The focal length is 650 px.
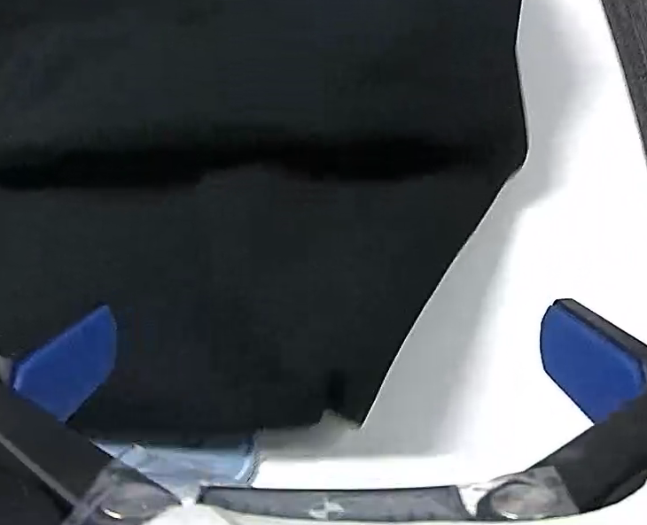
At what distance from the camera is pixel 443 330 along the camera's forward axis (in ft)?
0.778

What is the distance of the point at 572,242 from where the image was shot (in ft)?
0.757

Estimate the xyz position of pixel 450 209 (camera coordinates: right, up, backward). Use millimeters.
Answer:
(45, 18, -230)

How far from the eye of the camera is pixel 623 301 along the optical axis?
219mm

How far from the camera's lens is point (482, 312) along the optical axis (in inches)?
9.37

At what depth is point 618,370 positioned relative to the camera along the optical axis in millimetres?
103

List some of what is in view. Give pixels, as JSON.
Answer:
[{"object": "black garment", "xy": [193, 143]}, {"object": "white desk", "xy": [539, 73]}]

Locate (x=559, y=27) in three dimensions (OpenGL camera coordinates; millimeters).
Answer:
(101, 97, -255)

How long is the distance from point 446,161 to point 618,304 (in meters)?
0.081

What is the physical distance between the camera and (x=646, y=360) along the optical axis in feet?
0.318

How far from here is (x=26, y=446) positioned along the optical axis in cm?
7.4

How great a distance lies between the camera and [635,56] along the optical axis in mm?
949
